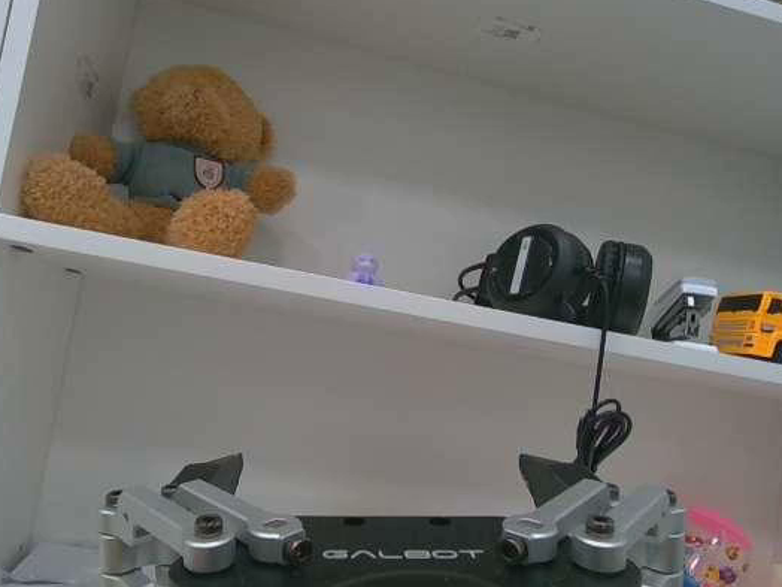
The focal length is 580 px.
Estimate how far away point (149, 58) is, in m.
0.685
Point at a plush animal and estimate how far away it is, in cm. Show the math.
Position in the image: (197, 176)
Edge pixels: (78, 134), (293, 175)
Apparent span = sqrt((293 - 78)**2 + (175 - 134)**2) = 219 px
True span ~ 21.4 cm
Distance from the camera = focal length * true span / apparent span = 580 * 21.4 / 219 = 56.7 cm
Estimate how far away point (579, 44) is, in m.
0.638
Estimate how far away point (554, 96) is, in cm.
75.9
